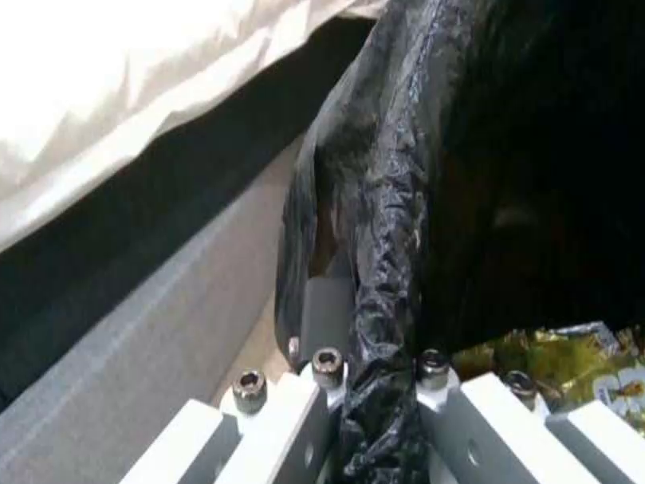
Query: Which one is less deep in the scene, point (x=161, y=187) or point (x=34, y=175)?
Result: point (x=34, y=175)
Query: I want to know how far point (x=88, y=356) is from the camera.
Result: 0.410 m
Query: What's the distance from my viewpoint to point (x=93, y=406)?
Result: 0.409 m
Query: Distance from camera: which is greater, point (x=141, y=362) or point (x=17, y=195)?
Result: point (x=141, y=362)
